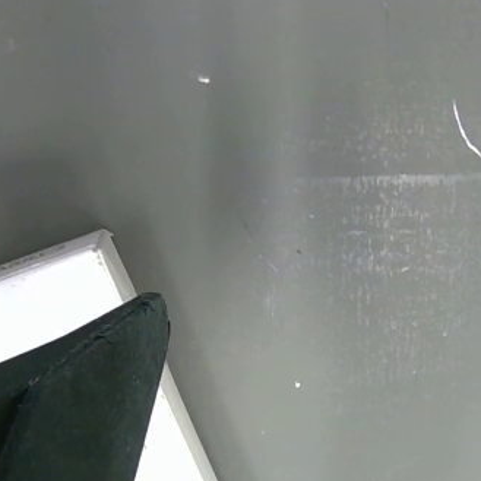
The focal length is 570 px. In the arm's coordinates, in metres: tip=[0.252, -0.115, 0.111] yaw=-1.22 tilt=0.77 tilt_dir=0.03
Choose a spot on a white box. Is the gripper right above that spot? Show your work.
White box: at (25, 303)
Spot straight below the gripper: (266, 244)
Gap right in the image ≈ -0.087 m
Gap up in the image ≈ -0.010 m
Image right, in the arm's axes = (cos(yaw), sin(yaw)) = (cos(-1.22), sin(-1.22)) = (0.344, -0.939)
Image up, in the arm's axes = (-sin(yaw), cos(yaw)) = (0.939, 0.344)
Move = gap right · image right + gap up · image up = -0.087 · (0.344, -0.939) + (-0.010) · (0.939, 0.344) = (-0.039, 0.078) m
New position = tip + move = (0.252, -0.115) + (-0.039, 0.078) = (0.213, -0.037) m
Distance to move = √((-0.039)² + 0.078²) = 0.087 m
Lined up (within 0.02 m)? 0.087 ≥ 0.02, so no
